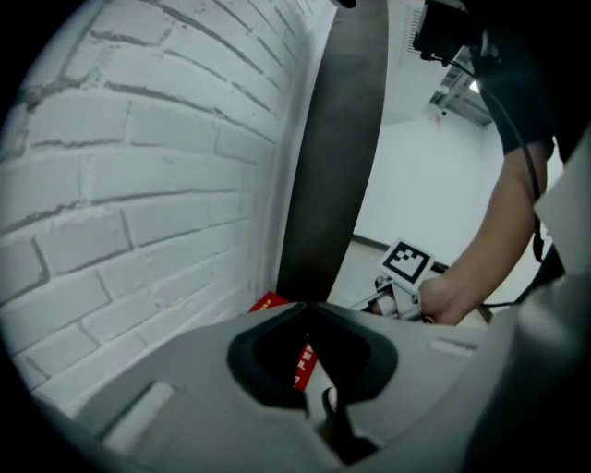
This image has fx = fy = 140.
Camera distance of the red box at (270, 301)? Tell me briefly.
It's about 33.5 cm away.
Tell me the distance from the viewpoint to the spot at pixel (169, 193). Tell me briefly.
Depth: 14.0 cm.
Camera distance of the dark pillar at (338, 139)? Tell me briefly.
The depth is 31.4 cm.
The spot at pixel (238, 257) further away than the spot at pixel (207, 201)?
yes
